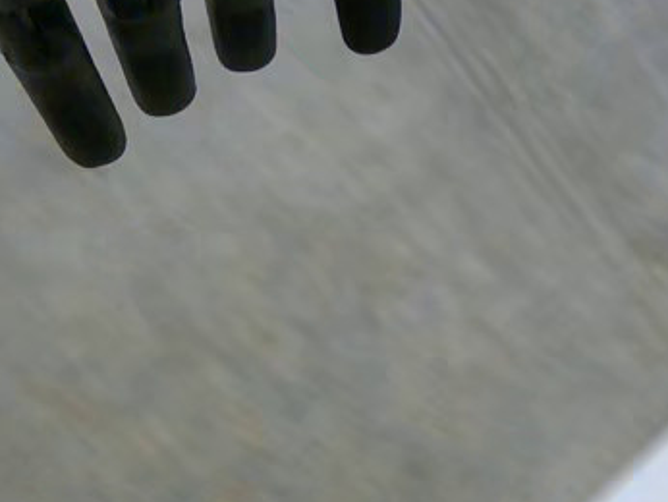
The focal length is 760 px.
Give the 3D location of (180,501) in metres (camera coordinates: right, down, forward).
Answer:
(-0.096, 0.158, 0.470)

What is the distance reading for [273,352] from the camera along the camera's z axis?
48.9 centimetres

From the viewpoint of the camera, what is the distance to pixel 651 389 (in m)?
0.51

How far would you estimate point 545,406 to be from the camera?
50.1 cm

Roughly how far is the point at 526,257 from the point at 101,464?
308 millimetres

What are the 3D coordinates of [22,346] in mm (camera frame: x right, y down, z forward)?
(-191, 60, 476)

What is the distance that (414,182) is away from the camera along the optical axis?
1.687 feet

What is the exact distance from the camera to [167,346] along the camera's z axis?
0.48 meters

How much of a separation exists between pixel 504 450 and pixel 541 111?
0.24 metres

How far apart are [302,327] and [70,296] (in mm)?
145

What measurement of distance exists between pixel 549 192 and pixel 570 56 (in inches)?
3.87

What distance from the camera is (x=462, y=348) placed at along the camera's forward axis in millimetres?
502

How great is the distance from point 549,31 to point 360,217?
0.19 m

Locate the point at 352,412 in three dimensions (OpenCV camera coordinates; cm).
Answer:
(1.2, 10.6, 48.9)

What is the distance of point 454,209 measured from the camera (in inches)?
20.26

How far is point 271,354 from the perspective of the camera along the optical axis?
0.49 metres

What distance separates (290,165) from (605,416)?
0.898 ft

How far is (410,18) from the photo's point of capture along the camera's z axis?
531 millimetres
